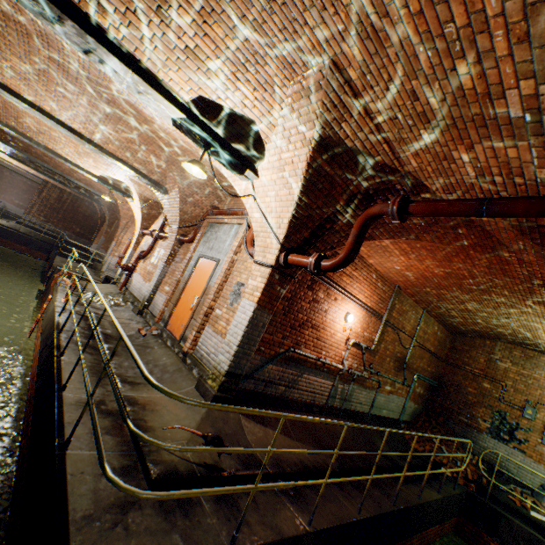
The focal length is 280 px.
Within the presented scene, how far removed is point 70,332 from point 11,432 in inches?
77.1

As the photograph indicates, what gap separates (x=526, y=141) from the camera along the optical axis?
263cm

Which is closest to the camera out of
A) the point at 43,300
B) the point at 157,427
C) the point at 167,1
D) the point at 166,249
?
the point at 167,1

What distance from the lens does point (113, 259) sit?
54.4 ft

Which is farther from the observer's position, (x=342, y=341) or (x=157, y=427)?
(x=342, y=341)

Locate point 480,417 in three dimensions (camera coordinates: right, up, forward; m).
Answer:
(7.43, -5.20, 10.09)

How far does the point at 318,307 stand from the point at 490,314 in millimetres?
5515

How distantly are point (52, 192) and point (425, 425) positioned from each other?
28.9 m

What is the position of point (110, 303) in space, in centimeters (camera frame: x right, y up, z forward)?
(-556, -106, 964)

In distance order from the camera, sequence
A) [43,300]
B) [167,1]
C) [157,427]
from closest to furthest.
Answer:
[167,1], [157,427], [43,300]

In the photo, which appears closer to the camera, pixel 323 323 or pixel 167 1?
pixel 167 1

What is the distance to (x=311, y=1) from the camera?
7.87 ft

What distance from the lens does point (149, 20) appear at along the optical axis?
309 cm

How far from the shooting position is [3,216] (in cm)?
2715

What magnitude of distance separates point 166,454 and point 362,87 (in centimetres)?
479

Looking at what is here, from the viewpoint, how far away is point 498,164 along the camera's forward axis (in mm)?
3071

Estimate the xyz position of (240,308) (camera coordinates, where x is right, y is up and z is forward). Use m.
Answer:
(-0.61, -0.67, 5.33)

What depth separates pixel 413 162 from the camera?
145 inches

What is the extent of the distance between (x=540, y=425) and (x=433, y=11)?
12.2 m

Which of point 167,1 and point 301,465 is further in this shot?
point 301,465

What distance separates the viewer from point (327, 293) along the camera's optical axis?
6500 millimetres

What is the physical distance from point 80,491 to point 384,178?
507cm

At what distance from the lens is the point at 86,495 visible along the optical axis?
2611 mm
